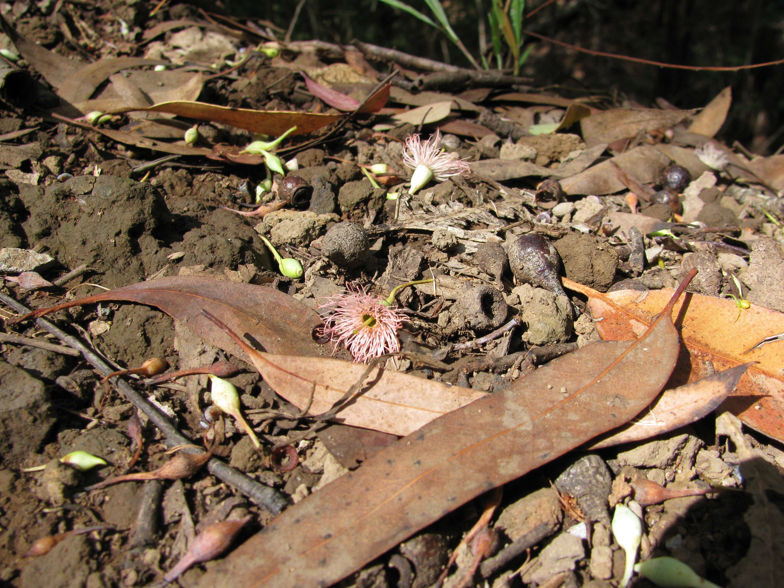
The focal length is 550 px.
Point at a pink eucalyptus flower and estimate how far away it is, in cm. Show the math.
Location: (362, 324)
Edge pixels: (319, 304), (399, 343)
Apparent size = sqrt((399 - 319)^2 + (343 - 304)^2) = 89 px
Physical size: about 2.2 cm
Depth = focal length * physical size / apparent size = 550 * 2.2 / 89 = 13.6 cm
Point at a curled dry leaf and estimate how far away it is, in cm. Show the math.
Location: (224, 304)
Edge pixels: (17, 318), (321, 325)
Apparent size = sqrt((321 - 17)^2 + (325 - 318)^2) = 304 px
Physical size: about 7.2 cm
Depth = focal length * physical size / apparent size = 550 * 7.2 / 304 = 13.0 cm
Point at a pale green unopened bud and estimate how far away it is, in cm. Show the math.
Location: (230, 405)
Edge pixels: (210, 374), (259, 448)
Apparent size = sqrt((259 - 210)^2 + (448 - 374)^2) = 89 px
Physical size: about 1.9 cm
Depth = focal length * physical size / apparent size = 550 * 1.9 / 89 = 11.7 cm
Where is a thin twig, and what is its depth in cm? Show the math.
Location: (488, 335)
Edge pixels: (455, 350), (520, 321)
Apparent size = sqrt((520 - 455)^2 + (350 - 321)^2) = 71 px
Physical size: about 1.7 cm
Depth = focal length * physical size / apparent size = 550 * 1.7 / 71 = 13.2 cm
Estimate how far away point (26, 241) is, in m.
0.140
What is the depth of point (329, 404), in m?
0.118
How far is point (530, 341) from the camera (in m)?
0.134
